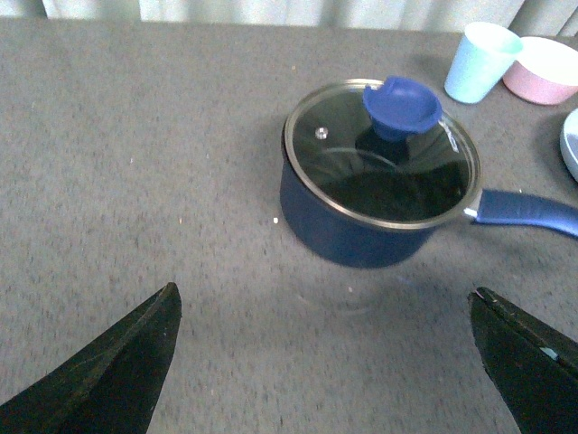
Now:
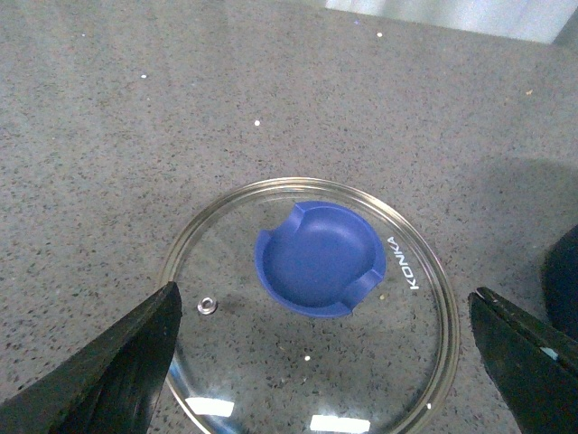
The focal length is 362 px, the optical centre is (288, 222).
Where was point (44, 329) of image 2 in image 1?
out of view
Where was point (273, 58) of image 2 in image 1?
[97, 73]
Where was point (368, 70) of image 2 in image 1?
[176, 70]
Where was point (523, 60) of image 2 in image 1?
[296, 42]
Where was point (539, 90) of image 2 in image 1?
[304, 65]
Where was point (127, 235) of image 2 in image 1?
out of view
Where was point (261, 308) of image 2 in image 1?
[101, 247]
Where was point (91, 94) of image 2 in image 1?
out of view
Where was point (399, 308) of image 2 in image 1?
[191, 228]
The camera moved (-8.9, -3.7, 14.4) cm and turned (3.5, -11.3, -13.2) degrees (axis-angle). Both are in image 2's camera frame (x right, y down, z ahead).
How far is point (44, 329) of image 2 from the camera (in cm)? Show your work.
Same point in image 1: out of view, so can't triangulate
Depth ≈ 18.4 cm
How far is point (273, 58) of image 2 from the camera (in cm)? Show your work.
Same point in image 1: (97, 73)
Lens distortion: small
Corrected for the turn = (97, 73) rotated by (-3.5, 11.3, 13.2) degrees = (215, 79)
Parallax in x = 215 − 273 = -58 px
Pixels from centre = 215 − 288 = -73 px
Depth = (focal length × move right − pixels from centre × move ahead) ÷ parallax = (362 × (-8.9) − (-73) × 14.4) ÷ (-58) = (-3221.8 − (-1051.2)) ÷ (-58) = -2170.6 ÷ (-58) = 37.4 cm
